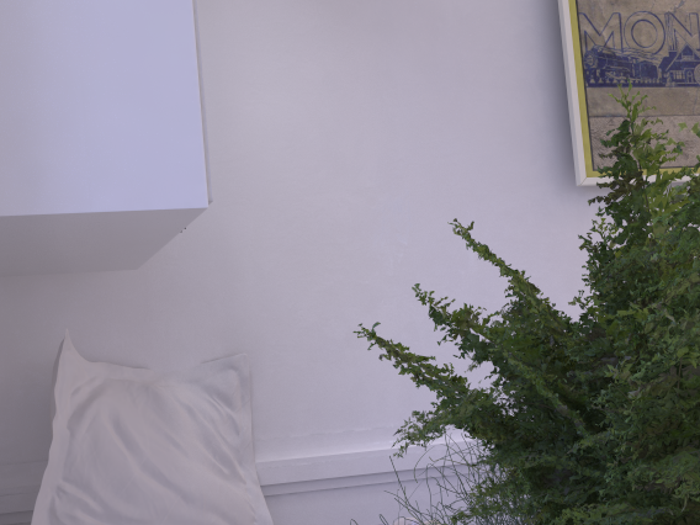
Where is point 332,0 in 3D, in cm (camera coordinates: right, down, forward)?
(-5, -65, 277)

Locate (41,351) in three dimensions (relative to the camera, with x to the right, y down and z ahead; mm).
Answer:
(-701, 203, 2436)

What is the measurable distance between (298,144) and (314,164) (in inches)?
2.4

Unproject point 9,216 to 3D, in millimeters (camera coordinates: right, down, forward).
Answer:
(-488, -67, 1541)

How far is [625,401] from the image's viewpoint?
2.21 ft

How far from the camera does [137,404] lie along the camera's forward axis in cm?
238

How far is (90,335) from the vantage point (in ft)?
8.12

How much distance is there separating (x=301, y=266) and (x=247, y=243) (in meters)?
0.15

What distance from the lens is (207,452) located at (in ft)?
7.96

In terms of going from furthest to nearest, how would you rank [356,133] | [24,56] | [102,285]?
[356,133] → [102,285] → [24,56]

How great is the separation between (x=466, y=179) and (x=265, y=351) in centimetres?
69

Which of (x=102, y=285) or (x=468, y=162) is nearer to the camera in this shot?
(x=102, y=285)

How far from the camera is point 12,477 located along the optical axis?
2.38 metres

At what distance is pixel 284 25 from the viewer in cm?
272

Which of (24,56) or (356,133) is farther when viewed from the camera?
(356,133)

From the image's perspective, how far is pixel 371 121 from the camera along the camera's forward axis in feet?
9.05

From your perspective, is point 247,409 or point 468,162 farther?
point 468,162

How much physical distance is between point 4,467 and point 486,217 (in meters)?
1.33

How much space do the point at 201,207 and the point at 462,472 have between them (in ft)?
4.39

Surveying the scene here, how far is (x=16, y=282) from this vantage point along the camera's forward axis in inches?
96.0

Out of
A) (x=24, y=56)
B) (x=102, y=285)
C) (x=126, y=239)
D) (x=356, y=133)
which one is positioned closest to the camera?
(x=24, y=56)

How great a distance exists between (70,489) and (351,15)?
1.36 metres

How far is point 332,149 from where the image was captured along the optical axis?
2.72 m
